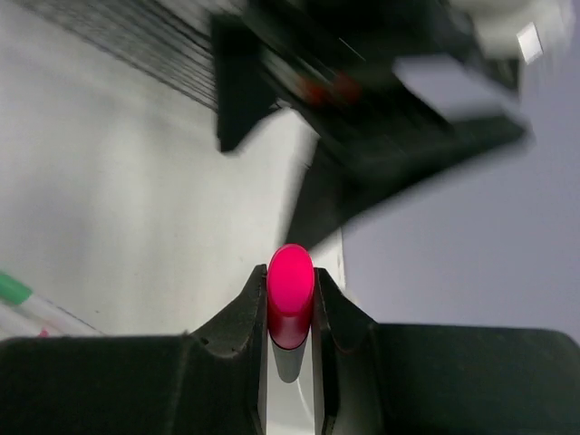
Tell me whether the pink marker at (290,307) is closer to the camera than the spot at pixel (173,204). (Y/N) Y
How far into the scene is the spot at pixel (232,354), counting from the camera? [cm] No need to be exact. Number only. 7
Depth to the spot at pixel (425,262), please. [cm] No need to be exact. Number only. 52
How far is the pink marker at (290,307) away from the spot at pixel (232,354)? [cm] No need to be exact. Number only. 5
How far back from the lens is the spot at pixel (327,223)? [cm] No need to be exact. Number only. 16
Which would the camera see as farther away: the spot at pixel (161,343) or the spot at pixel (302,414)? spot at pixel (302,414)
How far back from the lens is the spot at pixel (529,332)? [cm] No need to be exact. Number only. 3
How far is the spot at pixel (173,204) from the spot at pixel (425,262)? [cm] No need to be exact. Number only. 36
